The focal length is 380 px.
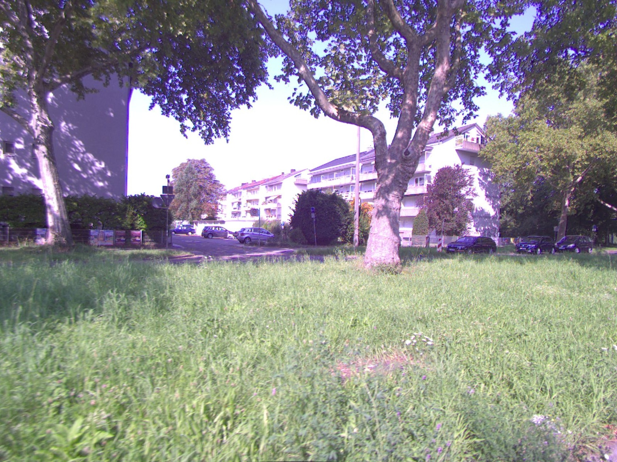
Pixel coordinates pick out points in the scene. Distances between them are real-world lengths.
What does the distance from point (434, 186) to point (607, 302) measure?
38123 millimetres

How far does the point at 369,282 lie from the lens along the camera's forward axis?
7.34 m

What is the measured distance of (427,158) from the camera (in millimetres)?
49831

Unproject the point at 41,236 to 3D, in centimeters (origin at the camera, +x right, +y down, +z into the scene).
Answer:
(-1457, 32, 2037)

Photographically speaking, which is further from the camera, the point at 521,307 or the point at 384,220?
the point at 384,220

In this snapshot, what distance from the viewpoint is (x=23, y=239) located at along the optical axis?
20.1 metres

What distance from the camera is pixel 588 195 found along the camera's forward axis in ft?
169

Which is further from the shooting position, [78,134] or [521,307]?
[78,134]

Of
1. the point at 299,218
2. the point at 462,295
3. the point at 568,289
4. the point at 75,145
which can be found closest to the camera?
the point at 462,295

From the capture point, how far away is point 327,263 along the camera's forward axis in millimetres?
10398

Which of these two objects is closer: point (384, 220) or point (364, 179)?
point (384, 220)

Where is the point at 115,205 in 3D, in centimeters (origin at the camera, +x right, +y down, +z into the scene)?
(-1164, -151, 2261)

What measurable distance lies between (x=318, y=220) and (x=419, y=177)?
30010 mm

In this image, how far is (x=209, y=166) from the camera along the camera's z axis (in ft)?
239

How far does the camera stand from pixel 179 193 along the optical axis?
67103 mm

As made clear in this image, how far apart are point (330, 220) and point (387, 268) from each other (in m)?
21.7

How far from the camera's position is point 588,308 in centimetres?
556

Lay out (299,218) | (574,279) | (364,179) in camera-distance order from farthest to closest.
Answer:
(364,179)
(299,218)
(574,279)

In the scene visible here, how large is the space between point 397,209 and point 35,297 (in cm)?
783

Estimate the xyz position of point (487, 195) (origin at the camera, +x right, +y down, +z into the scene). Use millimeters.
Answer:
(24685, -4777, 53050)

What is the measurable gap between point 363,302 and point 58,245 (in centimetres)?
1634

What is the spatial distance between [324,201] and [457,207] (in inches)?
725

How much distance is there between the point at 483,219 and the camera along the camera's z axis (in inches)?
2080
